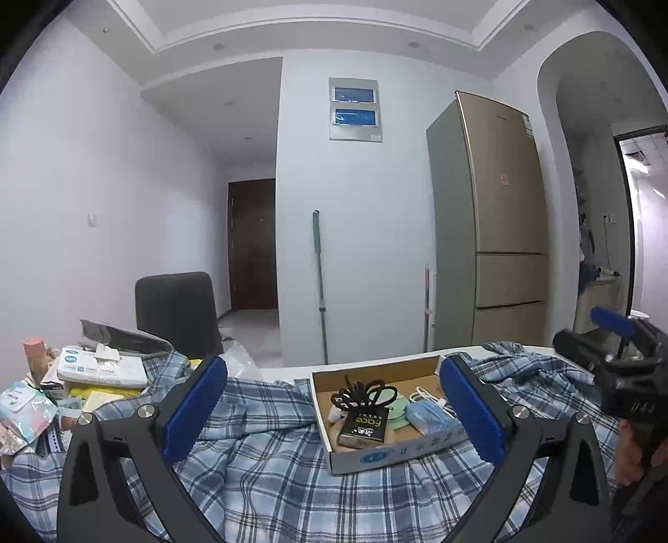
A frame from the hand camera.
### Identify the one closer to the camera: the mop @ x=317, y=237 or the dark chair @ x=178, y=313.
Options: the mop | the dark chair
the dark chair

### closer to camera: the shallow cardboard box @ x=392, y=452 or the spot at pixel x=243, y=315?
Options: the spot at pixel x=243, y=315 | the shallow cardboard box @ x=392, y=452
the shallow cardboard box @ x=392, y=452

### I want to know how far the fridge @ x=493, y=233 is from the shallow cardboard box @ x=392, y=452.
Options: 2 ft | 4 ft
4 ft

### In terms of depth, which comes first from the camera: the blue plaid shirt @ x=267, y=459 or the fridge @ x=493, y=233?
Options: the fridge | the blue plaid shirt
the blue plaid shirt

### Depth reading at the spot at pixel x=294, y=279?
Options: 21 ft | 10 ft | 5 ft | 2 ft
5 ft

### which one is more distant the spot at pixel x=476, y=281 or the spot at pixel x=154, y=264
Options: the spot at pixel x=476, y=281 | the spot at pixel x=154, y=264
the spot at pixel x=154, y=264

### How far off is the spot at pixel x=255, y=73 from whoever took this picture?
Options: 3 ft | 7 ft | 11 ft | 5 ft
5 ft

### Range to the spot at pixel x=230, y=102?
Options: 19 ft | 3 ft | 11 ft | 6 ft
6 ft

